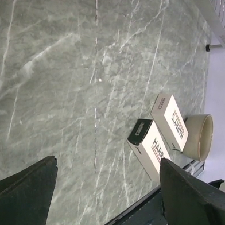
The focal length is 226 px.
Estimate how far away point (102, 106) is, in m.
0.36
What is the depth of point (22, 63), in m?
0.24
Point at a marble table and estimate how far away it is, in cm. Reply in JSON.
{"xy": [49, 82], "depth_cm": 27.0}
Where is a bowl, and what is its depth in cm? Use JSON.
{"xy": [198, 134], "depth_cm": 62.2}
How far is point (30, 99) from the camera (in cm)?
25.3
